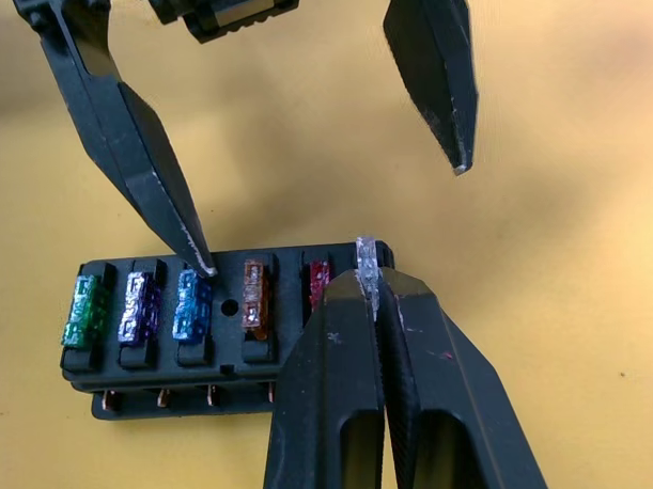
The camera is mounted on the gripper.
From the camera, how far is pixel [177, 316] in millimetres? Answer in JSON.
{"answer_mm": 112}
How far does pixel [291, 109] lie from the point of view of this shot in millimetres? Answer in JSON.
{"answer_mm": 171}
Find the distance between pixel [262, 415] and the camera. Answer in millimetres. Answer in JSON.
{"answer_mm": 128}
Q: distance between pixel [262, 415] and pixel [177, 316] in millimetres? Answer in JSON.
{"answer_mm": 42}
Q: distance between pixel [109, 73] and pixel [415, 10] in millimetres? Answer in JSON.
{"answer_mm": 81}
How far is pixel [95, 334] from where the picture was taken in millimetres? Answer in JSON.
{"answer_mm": 115}
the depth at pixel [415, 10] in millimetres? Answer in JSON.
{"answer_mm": 111}
